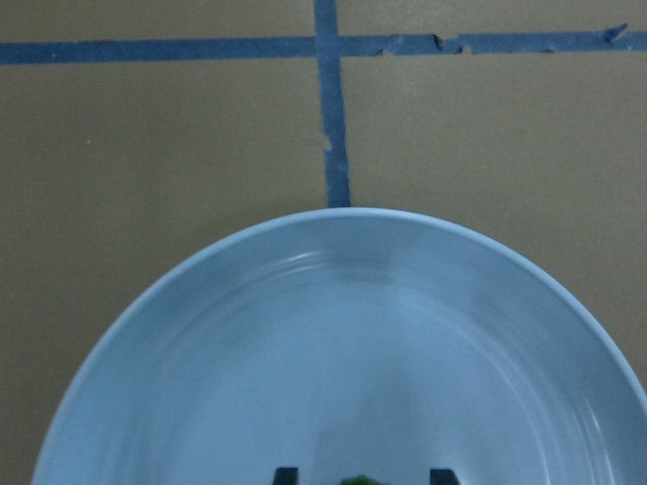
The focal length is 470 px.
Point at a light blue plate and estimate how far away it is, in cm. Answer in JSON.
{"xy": [336, 344], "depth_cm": 17.2}
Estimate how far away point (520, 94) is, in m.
0.200
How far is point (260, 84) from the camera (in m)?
0.194
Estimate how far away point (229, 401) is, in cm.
16.5
